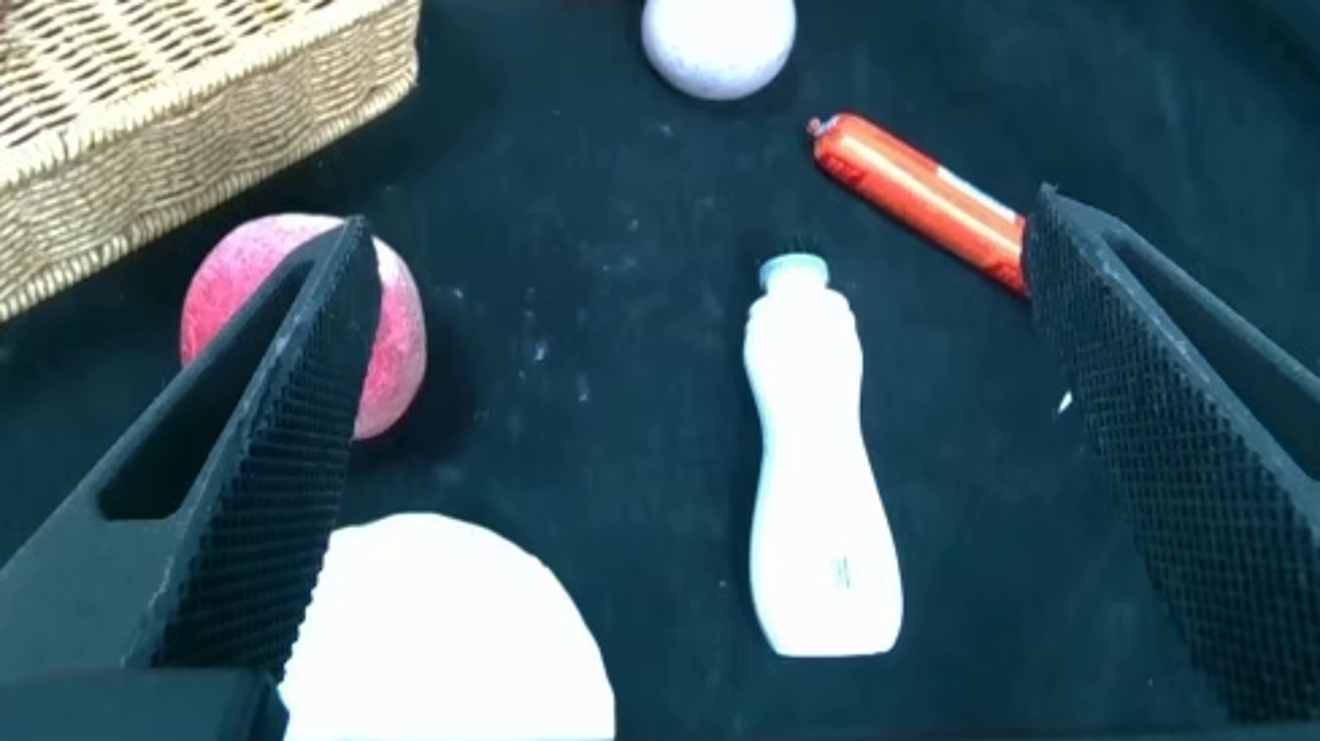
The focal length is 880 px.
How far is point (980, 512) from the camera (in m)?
0.33
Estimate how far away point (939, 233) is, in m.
0.38
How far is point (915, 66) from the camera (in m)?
0.44
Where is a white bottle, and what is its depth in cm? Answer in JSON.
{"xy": [823, 561], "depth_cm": 26.8}
